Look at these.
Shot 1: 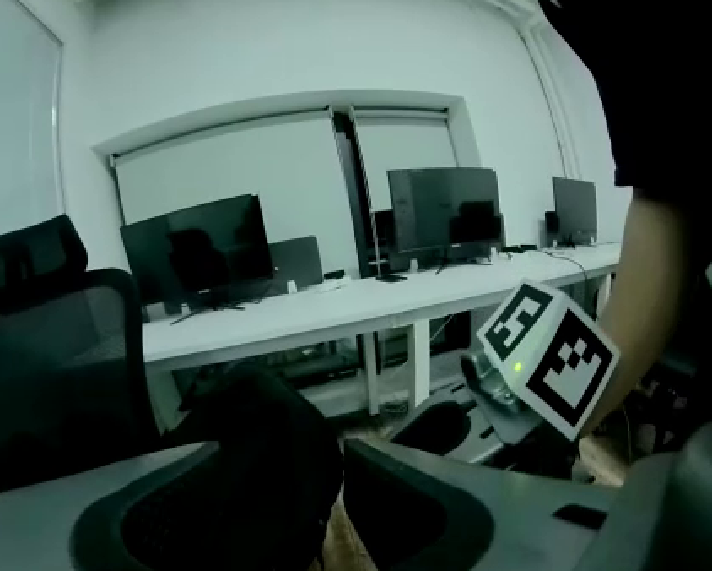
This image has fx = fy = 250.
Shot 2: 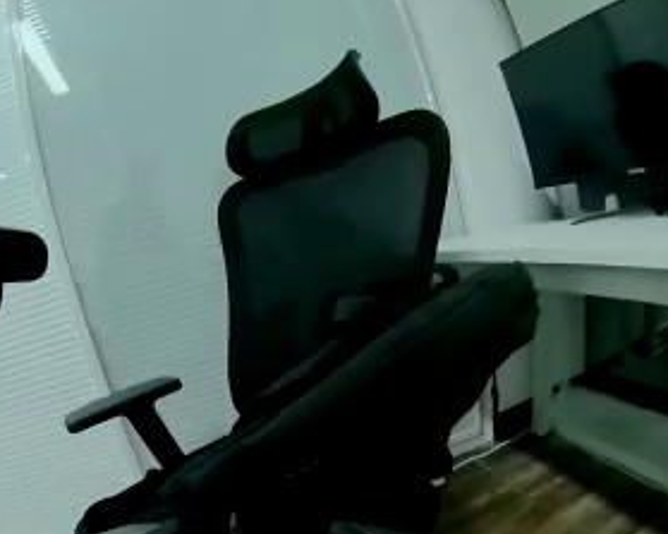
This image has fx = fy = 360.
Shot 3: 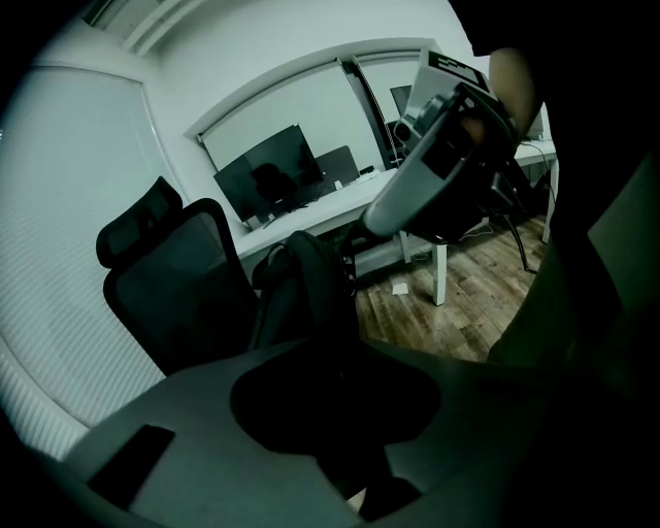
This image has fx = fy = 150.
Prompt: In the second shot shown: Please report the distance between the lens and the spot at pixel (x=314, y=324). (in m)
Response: 0.65

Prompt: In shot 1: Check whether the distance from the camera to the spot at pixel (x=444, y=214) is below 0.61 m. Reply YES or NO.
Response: NO

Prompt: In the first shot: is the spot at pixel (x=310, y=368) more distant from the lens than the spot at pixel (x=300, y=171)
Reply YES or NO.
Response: YES

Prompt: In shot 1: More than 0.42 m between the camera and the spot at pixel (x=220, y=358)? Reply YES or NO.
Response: YES

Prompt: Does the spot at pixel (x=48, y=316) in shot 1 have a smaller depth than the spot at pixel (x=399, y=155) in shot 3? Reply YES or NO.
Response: YES

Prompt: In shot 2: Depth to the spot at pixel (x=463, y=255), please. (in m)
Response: 0.75

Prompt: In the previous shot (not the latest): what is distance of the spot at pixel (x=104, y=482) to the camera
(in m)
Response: 0.77

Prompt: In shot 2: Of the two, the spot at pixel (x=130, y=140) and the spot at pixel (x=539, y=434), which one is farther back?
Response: spot at pixel (x=539, y=434)

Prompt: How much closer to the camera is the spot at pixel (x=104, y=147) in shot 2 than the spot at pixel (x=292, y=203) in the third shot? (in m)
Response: 0.26

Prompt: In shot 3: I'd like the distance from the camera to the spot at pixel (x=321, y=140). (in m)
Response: 1.06

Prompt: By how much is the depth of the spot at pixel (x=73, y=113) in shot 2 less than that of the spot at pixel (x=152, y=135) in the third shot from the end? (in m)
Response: 0.28

